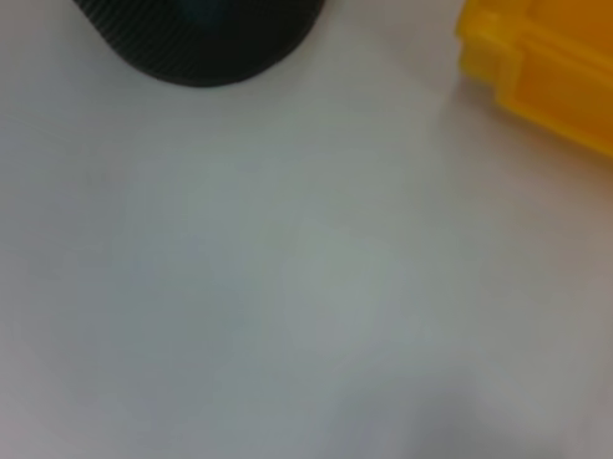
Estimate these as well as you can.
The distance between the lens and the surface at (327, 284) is 22.7 centimetres.
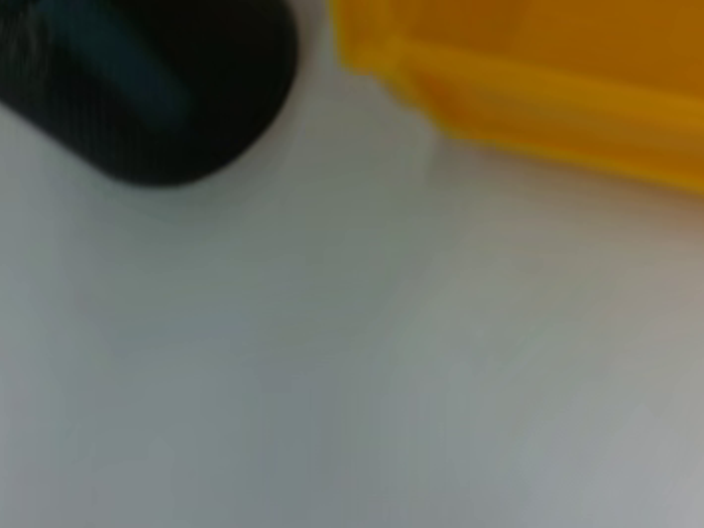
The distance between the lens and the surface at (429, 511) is 29.4 centimetres.
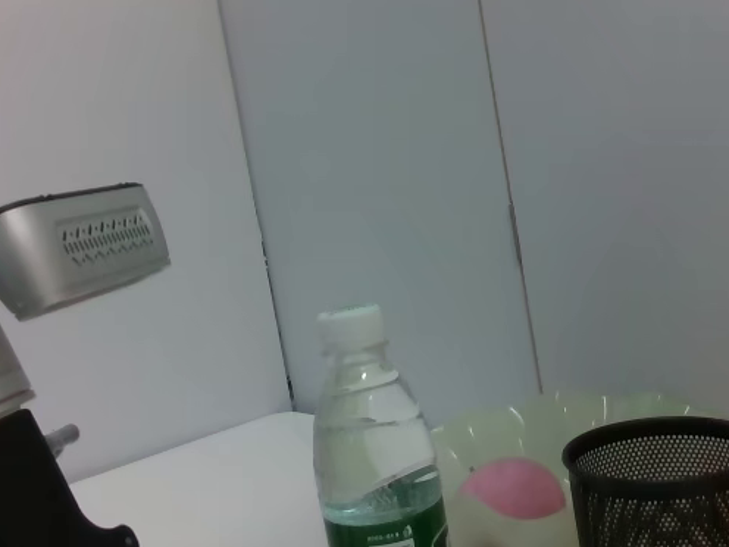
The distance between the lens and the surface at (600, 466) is 41.0 centimetres.
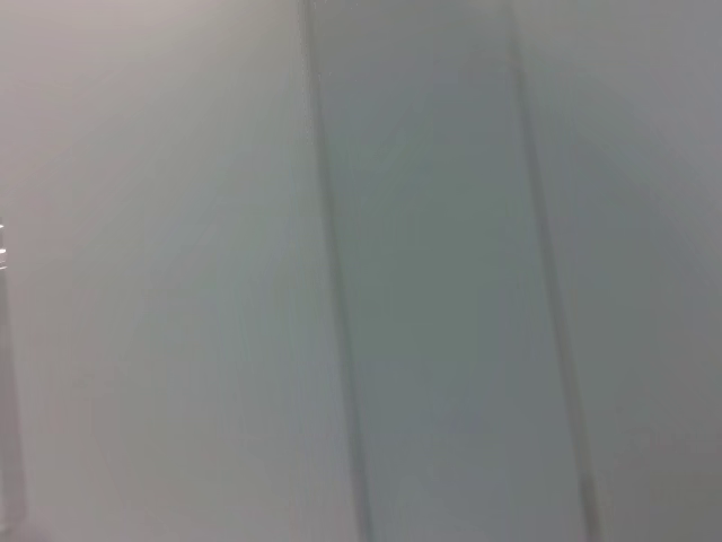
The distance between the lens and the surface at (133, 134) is 66.1 centimetres.
